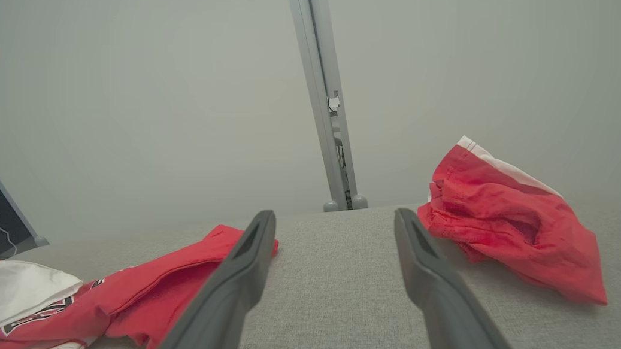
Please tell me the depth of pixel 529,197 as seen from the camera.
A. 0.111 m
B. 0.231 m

B

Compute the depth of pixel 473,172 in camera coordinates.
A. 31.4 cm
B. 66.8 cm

A

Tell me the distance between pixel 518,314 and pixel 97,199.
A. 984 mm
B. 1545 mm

A

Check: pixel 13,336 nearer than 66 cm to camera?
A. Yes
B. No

A

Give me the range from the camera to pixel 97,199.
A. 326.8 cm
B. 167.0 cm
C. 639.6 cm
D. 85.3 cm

D

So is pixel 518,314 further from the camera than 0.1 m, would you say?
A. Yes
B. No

A

